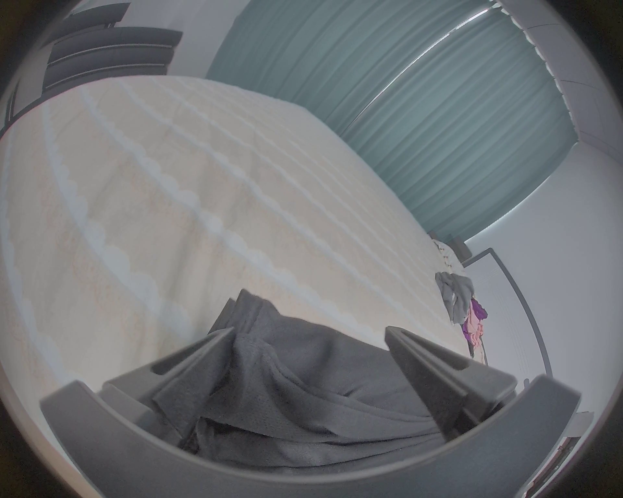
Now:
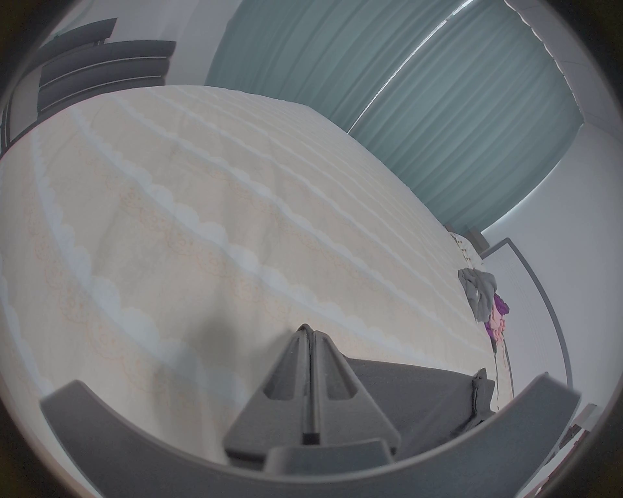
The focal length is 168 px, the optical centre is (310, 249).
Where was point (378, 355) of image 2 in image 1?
[329, 326]
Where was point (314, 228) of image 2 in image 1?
[281, 208]
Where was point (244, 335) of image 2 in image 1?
[199, 279]
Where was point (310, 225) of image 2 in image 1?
[277, 205]
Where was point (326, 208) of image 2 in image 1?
[297, 194]
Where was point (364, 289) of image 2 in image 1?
[322, 265]
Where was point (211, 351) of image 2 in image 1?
[169, 287]
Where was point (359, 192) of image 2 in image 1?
[336, 186]
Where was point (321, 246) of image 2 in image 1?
[284, 223]
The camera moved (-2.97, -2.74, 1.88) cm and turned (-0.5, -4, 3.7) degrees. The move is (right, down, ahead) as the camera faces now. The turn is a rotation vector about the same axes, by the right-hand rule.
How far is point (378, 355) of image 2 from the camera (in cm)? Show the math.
Same point in image 1: (329, 326)
Lens distortion: too large to triangulate
Estimated depth ≈ 13.5 cm
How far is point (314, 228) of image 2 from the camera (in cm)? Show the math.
Same point in image 1: (281, 208)
Lens distortion: small
With the camera's turn undone = (281, 208) rotated by (0.5, 4, -3.7) degrees = (290, 208)
Parallax in x = 290 − 314 = -24 px
Pixels from centre = 290 − 310 = -20 px
Depth = (focal length × move right − pixels from centre × move ahead) / parallax = (168 × (-2.97) − (-20) × 1.88) / (-24) = (-498.96 − (-37.6)) / (-24) = -461.36 / (-24) = 19.2 cm
